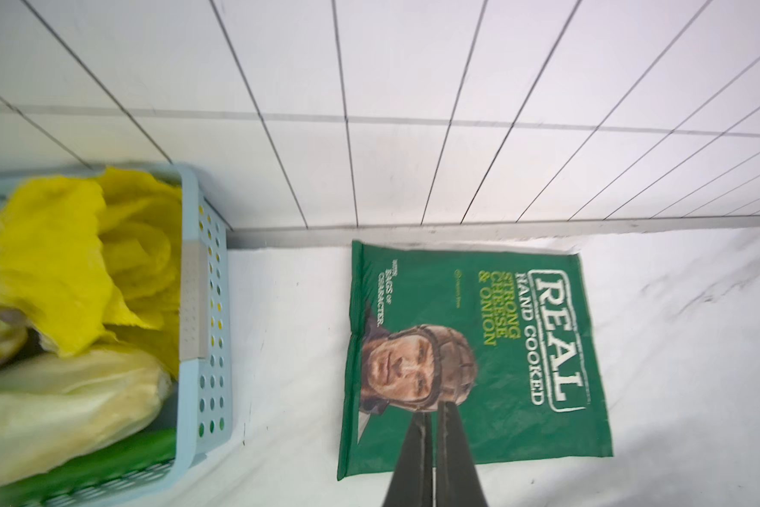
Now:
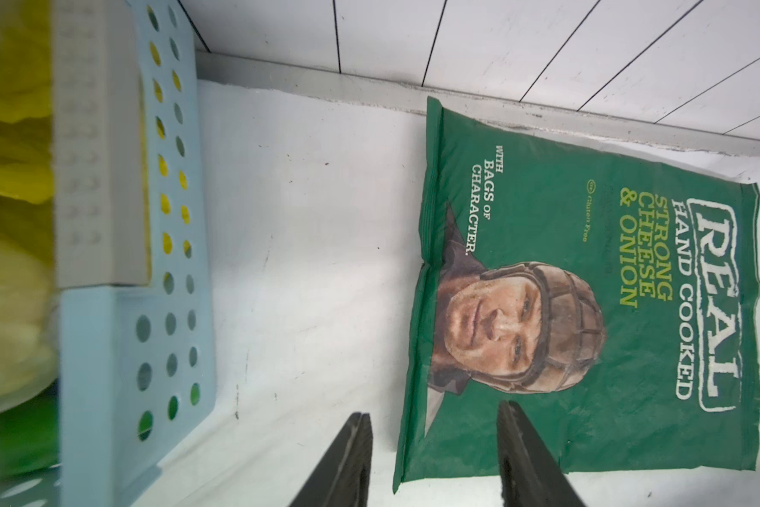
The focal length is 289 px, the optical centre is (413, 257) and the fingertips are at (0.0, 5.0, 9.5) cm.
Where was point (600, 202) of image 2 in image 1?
[466, 282]
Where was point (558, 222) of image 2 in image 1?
[438, 299]
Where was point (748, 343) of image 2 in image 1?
[589, 361]
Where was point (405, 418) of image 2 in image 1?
[344, 432]
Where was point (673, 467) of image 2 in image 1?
[543, 457]
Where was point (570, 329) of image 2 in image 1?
[454, 365]
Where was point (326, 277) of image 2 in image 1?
[297, 350]
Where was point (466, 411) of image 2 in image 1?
[385, 426]
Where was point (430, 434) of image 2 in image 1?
[361, 442]
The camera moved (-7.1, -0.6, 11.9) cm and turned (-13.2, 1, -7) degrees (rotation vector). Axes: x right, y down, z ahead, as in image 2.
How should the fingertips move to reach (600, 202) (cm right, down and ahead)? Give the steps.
Match in image 1: (466, 282)
Lens distortion: small
With the camera's turn undone = (466, 282) rotated by (13.2, -1, 7) degrees = (462, 221)
Parallax in x = 462 − 600 = -138 px
Pixels from centre = 462 − 413 = 49 px
Depth = (focal length × move right − pixels from centre × move ahead) ÷ parallax = (289 × (-7.1) − 49 × 11.9) ÷ (-138) = (-2051.9 − 583.1) ÷ (-138) = -2635 ÷ (-138) = 19.1 cm
Right of the camera ≈ 12.3 cm
Down from the camera ≈ -3.4 cm
From the fingertips = (right, down, depth) − fingertips = (12.3, -3.4, 19.1) − (0.0, 5.0, 9.5) = (12.3, -8.4, 9.6) cm
Between the fingers? no
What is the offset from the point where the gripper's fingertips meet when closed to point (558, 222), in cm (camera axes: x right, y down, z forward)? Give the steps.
Match in image 1: (438, 299)
Lens distortion: small
With the camera's turn undone = (438, 299) rotated by (13.2, -1, 7) degrees = (432, 235)
Parallax in x = 432 − 558 = -126 px
Pixels from centre = 432 − 413 = 19 px
Depth = (focal length × move right − pixels from centre × move ahead) ÷ parallax = (289 × (-7.1) − 19 × 11.9) ÷ (-126) = (-2051.9 − 226.1) ÷ (-126) = -2278 ÷ (-126) = 18.1 cm
Right of the camera ≈ 9.0 cm
Down from the camera ≈ -2.0 cm
From the fingertips = (right, down, depth) − fingertips = (9.0, -2.0, 18.1) − (0.0, 5.0, 9.5) = (9.0, -7.0, 8.6) cm
Between the fingers? no
